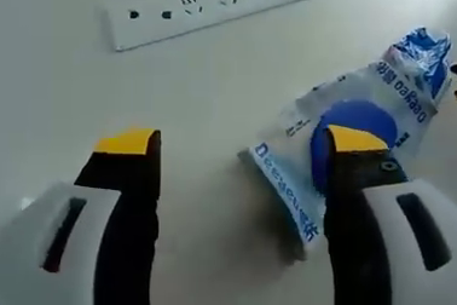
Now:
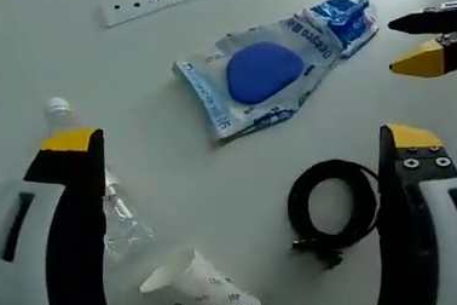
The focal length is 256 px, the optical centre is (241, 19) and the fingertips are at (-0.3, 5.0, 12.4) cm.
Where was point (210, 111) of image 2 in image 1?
[296, 223]
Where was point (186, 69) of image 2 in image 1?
[261, 156]
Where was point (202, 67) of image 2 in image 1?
[281, 147]
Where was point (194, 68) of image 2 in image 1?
[270, 151]
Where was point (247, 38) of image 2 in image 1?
[335, 91]
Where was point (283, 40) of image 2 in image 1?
[374, 94]
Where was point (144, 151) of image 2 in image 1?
[188, 269]
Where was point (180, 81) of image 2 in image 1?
[248, 171]
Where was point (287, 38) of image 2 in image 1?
[378, 91]
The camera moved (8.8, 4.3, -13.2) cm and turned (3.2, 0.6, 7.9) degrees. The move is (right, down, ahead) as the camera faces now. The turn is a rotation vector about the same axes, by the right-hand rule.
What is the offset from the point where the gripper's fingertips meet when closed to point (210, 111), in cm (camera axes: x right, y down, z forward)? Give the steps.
Same point in image 1: (296, 223)
Lens distortion: too large to triangulate
Depth: about 25.4 cm
Right of the camera: about -3.2 cm
Down from the camera: about 9.6 cm
Offset = (right, down, depth) - fingertips = (-3.2, 9.6, 25.4) - (-0.3, 5.0, 12.4) = (-2.9, 4.6, 13.0) cm
Between the fingers? no
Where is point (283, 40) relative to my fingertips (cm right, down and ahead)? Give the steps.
Same point in image 1: (374, 94)
Lens distortion: too large to triangulate
Depth: about 36.4 cm
Right of the camera = (x - centre x) * depth / focal length = (283 - 241) * 36.4 / 256 = 6.0 cm
Down from the camera = (y - centre y) * depth / focal length = (40 - 19) * 36.4 / 256 = 3.0 cm
Offset = (right, down, depth) - fingertips = (6.0, 3.0, 36.4) - (-0.3, 5.0, 12.4) = (6.3, -2.0, 24.0) cm
Between the fingers? no
